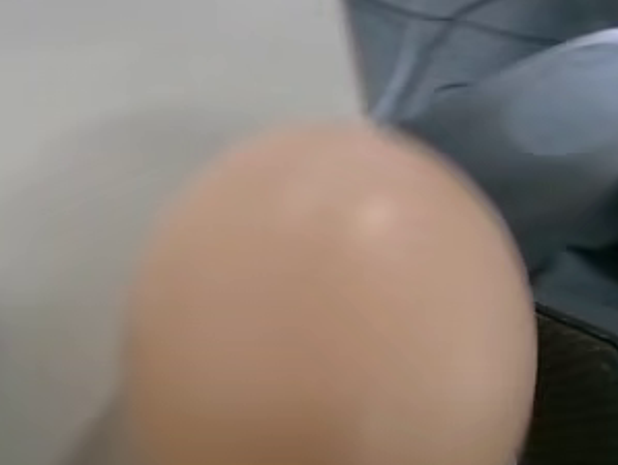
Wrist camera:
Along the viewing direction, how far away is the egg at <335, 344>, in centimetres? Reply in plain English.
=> From the viewpoint of this photo, the egg at <335, 344> is 7.1 centimetres away.
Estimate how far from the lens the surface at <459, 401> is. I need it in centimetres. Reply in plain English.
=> The surface at <459, 401> lies at roughly 7.4 centimetres from the camera.
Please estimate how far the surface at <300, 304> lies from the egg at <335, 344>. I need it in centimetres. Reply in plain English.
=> The egg at <335, 344> lies at a distance from the surface at <300, 304> of about 0.5 centimetres.
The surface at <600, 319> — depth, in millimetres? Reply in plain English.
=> The surface at <600, 319> is at a depth of 84 millimetres.
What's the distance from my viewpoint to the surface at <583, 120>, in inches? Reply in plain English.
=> The camera sees the surface at <583, 120> at a depth of 14.4 inches.
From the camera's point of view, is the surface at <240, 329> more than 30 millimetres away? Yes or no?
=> yes
